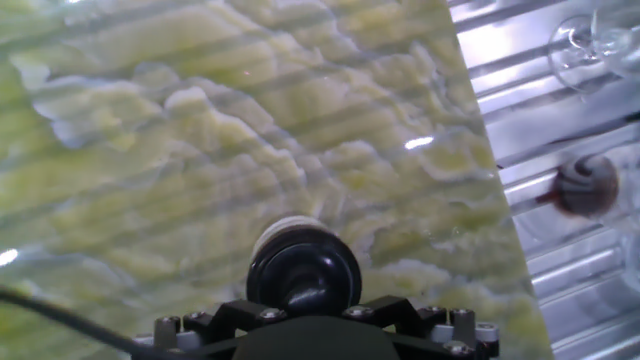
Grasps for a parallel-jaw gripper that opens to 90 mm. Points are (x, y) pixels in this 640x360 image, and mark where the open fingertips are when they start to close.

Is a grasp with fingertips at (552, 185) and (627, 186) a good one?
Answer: Yes

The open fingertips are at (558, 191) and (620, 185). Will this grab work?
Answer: Yes

